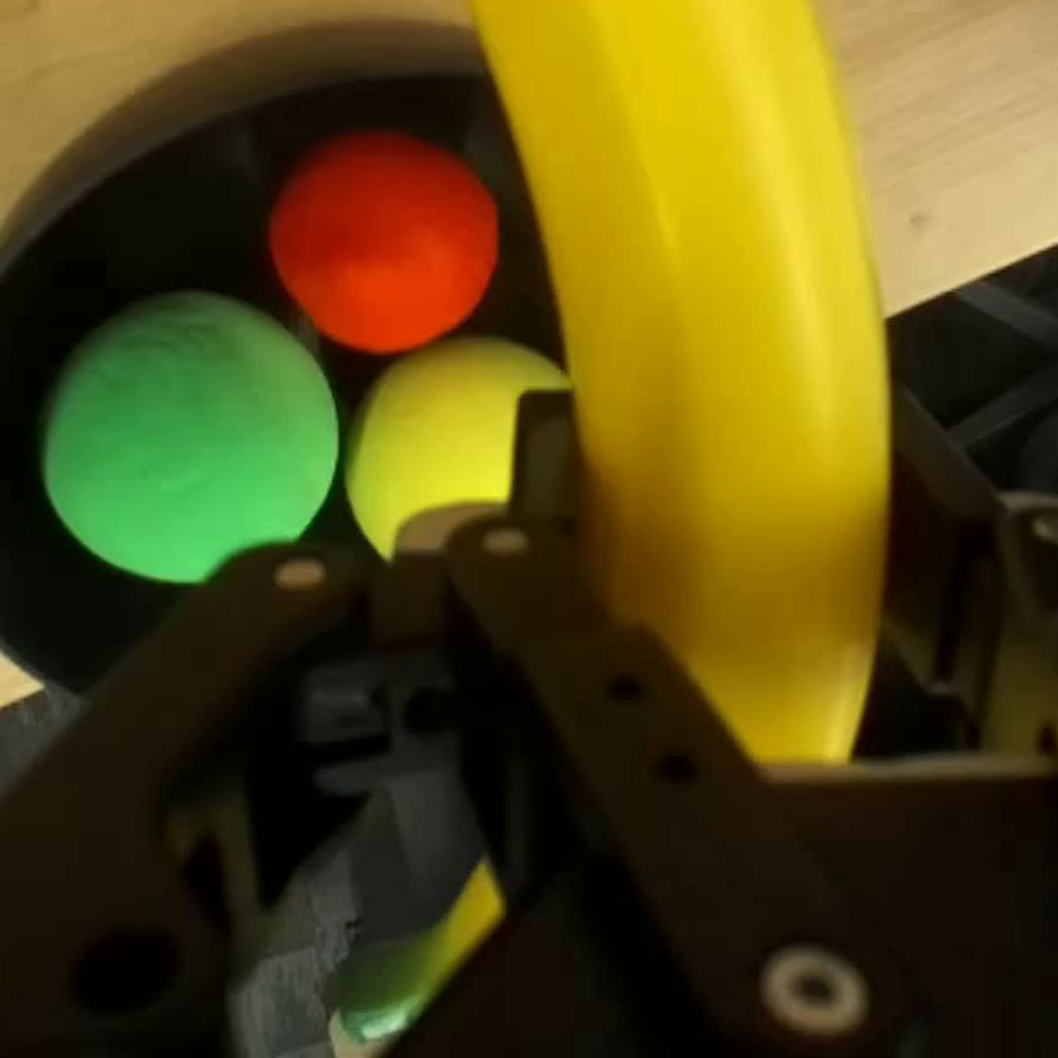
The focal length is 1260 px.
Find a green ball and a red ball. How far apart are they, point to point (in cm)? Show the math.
Green ball: pixel (195, 406), depth: about 24.3 cm
Red ball: pixel (386, 209), depth: about 23.8 cm
Gap in the image plane: about 5.3 cm
Depth gap = 24.3 - 23.8 = 0.5 cm
Distance = sqrt(gap in the image plane^2 + depth gap^2) = sqrt(5.3^2 + 0.5^2) = 5.3 cm
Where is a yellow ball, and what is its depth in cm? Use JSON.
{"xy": [439, 415], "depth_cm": 25.6}
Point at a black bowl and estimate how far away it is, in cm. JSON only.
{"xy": [141, 221], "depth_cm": 25.8}
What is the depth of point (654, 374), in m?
0.129
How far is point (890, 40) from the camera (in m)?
0.285
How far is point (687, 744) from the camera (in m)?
0.088
